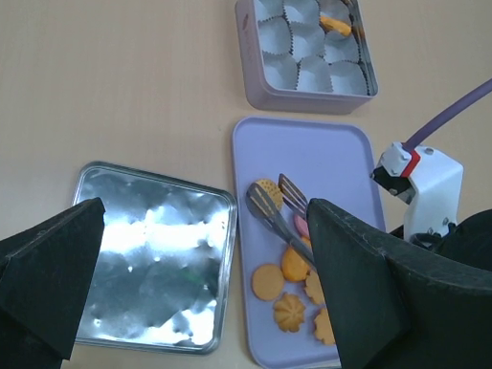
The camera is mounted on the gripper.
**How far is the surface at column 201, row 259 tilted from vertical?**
approximately 89°

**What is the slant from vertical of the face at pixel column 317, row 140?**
approximately 89°

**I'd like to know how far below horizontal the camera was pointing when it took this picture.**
approximately 63°

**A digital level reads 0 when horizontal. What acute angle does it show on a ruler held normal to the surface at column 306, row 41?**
approximately 75°

